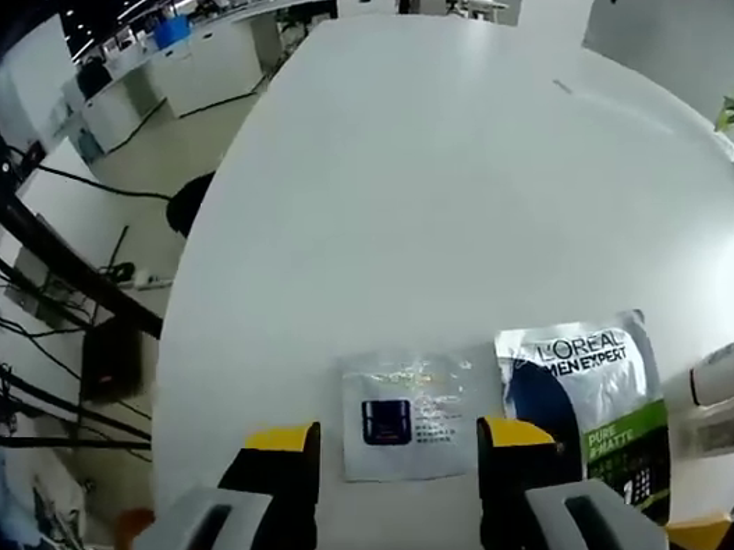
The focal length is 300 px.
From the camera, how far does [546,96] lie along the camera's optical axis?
289 mm

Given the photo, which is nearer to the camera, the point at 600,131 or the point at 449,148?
the point at 449,148

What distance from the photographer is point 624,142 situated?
0.240m

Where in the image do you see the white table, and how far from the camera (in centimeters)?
(393, 159), 22.1 centimeters

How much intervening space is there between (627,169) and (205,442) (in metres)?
0.438

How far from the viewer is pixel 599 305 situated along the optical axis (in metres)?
0.143

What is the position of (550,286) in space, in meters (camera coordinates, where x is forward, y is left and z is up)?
(0.155, -0.112, -0.006)

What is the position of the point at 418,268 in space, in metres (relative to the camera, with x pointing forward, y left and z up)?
(0.169, -0.030, 0.004)

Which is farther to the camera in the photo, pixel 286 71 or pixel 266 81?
pixel 266 81

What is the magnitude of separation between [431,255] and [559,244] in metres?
0.093

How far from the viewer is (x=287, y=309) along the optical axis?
163mm

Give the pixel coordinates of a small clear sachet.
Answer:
(407, 415)

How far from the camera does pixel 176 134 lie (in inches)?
71.54

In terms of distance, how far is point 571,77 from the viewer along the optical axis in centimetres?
34.8

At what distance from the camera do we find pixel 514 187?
0.198m

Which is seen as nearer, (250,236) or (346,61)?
(250,236)

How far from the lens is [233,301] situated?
17.0cm

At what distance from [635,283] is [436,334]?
0.526 ft

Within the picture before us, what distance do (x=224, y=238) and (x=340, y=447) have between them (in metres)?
0.159
